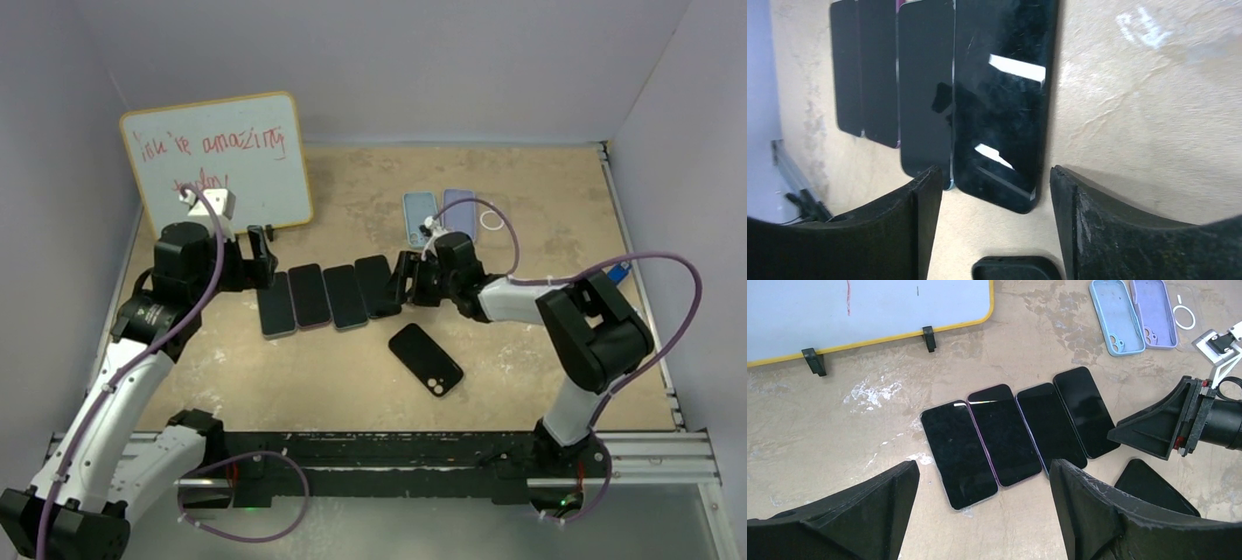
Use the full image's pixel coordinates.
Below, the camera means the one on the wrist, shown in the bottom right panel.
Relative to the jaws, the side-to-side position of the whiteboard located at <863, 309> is 15.9 cm to the left.
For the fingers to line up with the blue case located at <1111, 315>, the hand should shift 21.9 cm to the right.
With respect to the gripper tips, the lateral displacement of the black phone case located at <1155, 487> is 26.6 cm to the right.
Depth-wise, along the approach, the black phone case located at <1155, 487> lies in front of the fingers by 11.4 cm.
